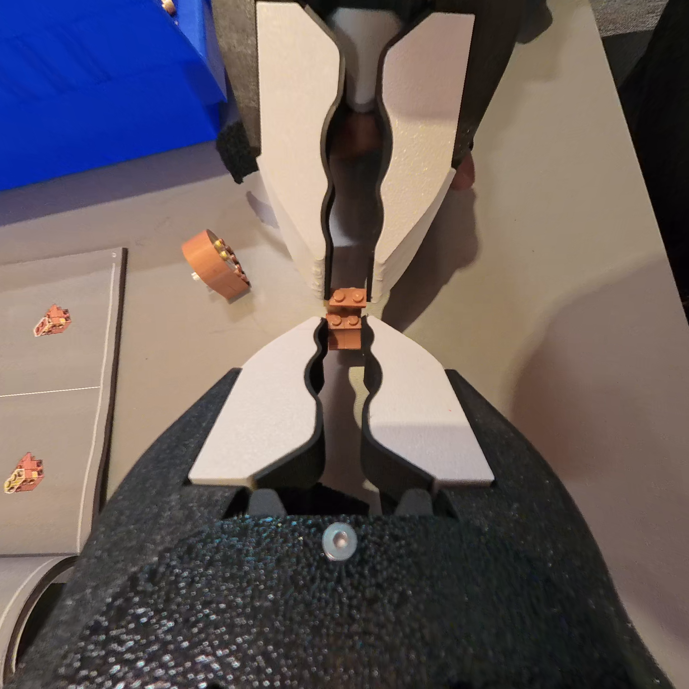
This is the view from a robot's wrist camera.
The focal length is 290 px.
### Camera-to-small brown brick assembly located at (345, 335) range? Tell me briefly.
Roughly 13.7 centimetres.

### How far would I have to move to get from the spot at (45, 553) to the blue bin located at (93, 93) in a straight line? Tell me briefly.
My estimate is 25.7 centimetres.

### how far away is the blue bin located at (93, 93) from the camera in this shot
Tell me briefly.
I'd estimate 16.4 centimetres.

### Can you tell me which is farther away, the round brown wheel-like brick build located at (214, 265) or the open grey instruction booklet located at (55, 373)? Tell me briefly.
The farther one is the open grey instruction booklet.

